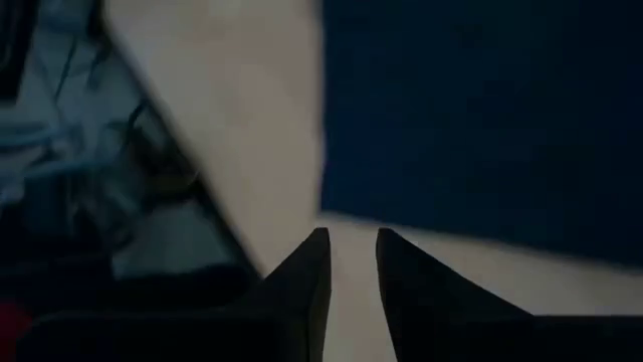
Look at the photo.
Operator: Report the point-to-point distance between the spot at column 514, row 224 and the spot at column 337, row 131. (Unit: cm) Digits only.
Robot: 10.5
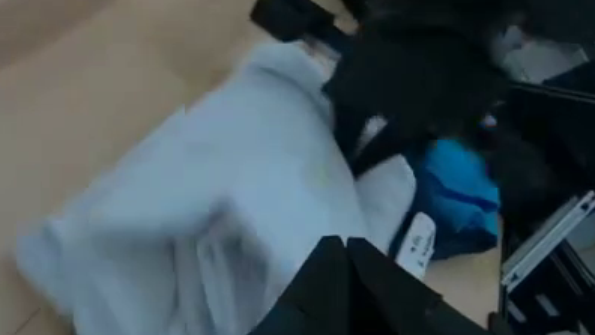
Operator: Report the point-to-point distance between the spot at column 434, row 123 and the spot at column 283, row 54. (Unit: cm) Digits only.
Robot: 9.8
